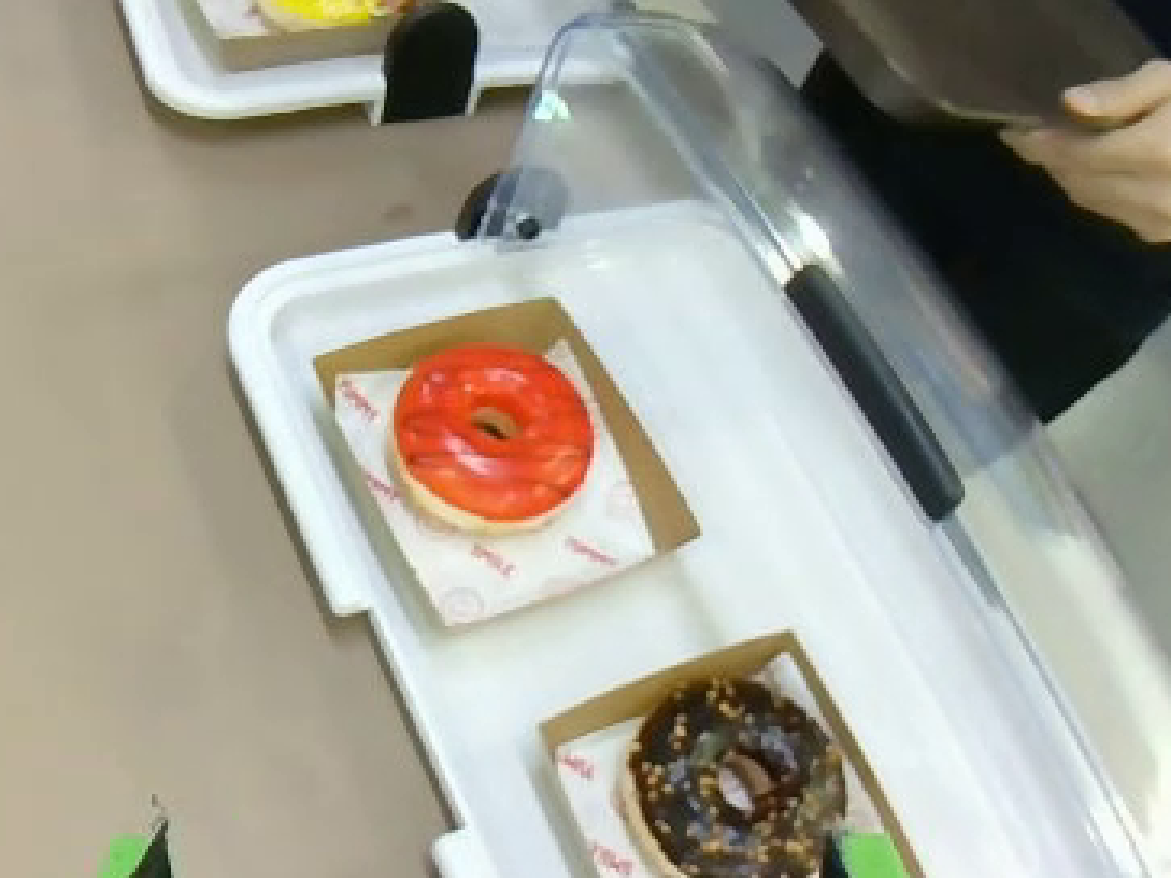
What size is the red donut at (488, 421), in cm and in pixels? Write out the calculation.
Physical size ~ 8.7 cm
Edge pixels: (395, 439), (591, 439)
Apparent size = 591 - 395 = 196 px
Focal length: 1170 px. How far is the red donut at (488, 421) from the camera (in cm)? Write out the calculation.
Distance = focal length * physical size / apparent size = 1170 * 8.7 / 196 = 51.9 cm
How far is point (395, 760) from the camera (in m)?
0.46
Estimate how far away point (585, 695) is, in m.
0.49
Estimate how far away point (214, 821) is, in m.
0.43
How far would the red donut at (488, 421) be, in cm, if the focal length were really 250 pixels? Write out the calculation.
Distance = focal length * physical size / apparent size = 250 * 8.7 / 196 = 11.1 cm
